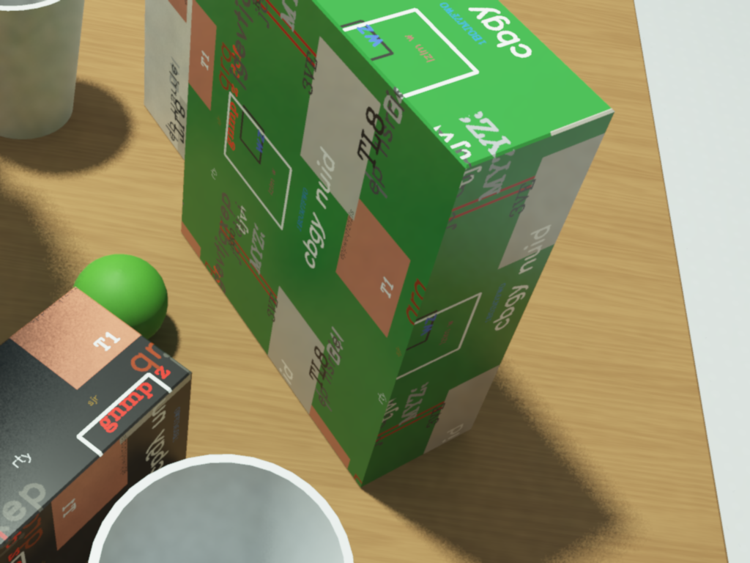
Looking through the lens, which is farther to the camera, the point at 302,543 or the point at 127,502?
the point at 302,543

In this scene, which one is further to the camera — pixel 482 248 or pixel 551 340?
pixel 551 340

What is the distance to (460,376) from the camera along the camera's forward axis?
0.443 meters

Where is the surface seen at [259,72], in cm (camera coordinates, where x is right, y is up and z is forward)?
(-4.4, 8.0, 41.0)

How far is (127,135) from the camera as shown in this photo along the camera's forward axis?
583mm

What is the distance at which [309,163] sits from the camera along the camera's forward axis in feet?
1.322

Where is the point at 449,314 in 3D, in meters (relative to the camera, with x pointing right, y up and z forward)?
(0.027, -0.012, 0.391)

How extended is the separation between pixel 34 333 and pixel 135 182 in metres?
0.170

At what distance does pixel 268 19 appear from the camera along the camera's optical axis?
390mm

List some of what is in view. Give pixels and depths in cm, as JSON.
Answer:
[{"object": "ball", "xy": [127, 290], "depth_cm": 46.7}]

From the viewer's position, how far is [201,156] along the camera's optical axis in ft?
1.600

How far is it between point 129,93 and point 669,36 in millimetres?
1488

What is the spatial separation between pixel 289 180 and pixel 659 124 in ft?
4.655

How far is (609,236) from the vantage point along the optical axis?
1.959 feet

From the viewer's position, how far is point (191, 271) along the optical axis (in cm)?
53.1

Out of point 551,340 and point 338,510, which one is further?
point 551,340

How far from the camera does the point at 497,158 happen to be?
0.328m
